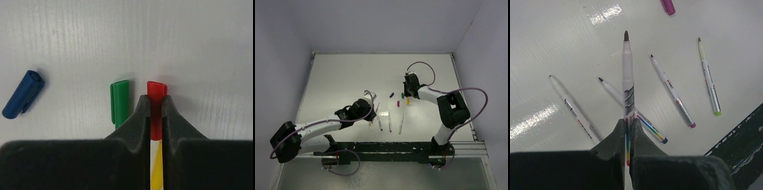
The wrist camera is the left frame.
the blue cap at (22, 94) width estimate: 14 millimetres
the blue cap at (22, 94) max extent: 42 millimetres
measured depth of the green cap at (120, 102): 155 millimetres
